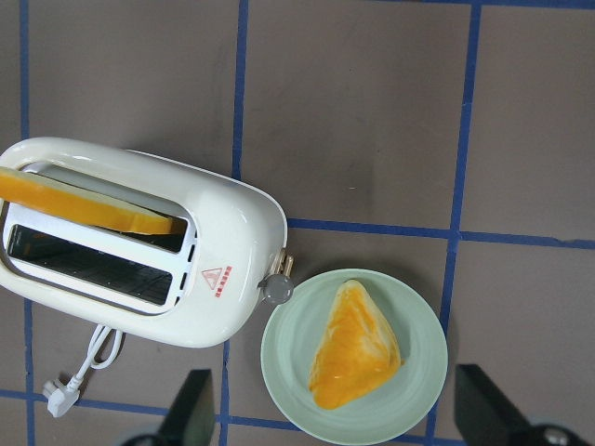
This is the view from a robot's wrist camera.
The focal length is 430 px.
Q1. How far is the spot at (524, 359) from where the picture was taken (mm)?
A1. 473 mm

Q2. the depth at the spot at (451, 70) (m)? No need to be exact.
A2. 0.44 m

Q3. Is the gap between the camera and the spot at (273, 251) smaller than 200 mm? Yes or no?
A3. no

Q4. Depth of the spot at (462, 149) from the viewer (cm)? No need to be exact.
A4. 45 cm

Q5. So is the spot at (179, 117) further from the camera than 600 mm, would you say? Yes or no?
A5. no

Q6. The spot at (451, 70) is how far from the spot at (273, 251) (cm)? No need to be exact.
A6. 27 cm

